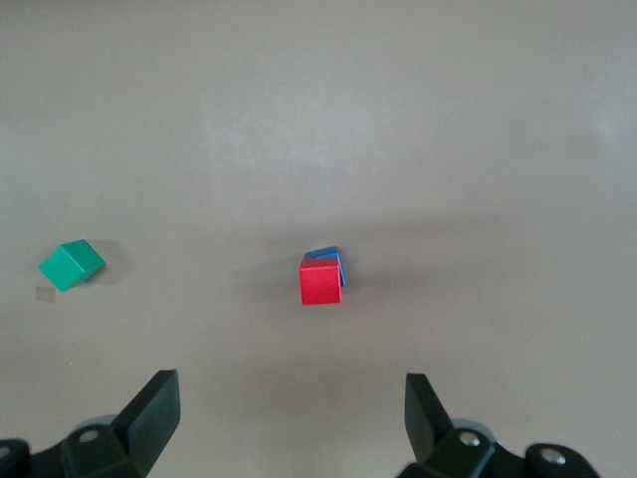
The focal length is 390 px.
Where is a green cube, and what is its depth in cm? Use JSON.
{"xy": [71, 265], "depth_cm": 52.3}
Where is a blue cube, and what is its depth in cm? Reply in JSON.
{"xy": [332, 253], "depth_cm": 52.0}
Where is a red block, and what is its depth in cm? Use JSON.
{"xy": [319, 280], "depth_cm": 46.9}
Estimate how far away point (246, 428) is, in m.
0.613
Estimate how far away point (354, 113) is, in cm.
52.7
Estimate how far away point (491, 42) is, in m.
0.508
